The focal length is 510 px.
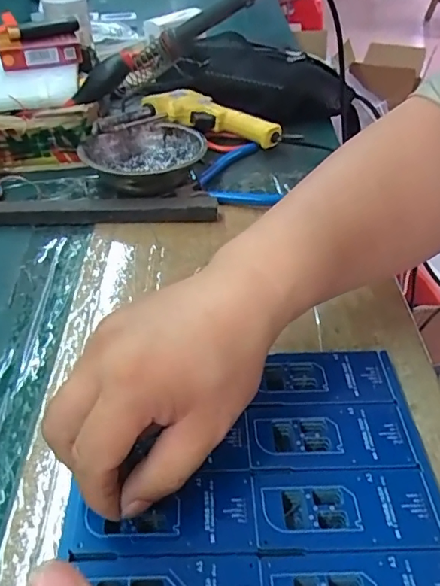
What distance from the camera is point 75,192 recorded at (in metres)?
0.523

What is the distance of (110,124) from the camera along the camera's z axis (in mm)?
511

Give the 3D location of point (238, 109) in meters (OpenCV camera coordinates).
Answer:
(0.021, -0.211, 0.578)

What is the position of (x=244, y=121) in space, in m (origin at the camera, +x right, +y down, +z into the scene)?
(0.028, -0.192, 0.565)

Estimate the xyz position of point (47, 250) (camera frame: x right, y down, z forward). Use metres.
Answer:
(-0.153, -0.038, 0.443)

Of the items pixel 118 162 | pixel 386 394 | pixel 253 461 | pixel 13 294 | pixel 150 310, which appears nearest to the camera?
pixel 150 310

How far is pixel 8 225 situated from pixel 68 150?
4.60 inches

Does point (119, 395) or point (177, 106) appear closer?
point (119, 395)

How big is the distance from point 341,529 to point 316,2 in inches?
88.12

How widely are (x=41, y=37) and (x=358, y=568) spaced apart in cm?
58.2

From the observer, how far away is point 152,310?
0.244 m

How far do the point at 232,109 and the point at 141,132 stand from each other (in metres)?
0.109

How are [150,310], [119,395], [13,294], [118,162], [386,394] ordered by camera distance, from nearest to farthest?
[119,395]
[150,310]
[386,394]
[13,294]
[118,162]

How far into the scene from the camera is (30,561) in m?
0.260

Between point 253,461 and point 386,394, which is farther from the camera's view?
point 386,394

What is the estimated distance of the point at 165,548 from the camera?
0.812 ft

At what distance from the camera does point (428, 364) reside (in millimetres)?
352

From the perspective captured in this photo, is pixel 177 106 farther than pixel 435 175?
Yes

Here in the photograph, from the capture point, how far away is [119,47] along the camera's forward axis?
773 mm

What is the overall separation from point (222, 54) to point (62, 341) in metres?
0.457

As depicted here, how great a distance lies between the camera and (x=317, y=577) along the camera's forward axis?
0.787 ft

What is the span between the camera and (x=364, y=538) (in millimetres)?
253

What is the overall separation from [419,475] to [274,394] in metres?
0.088
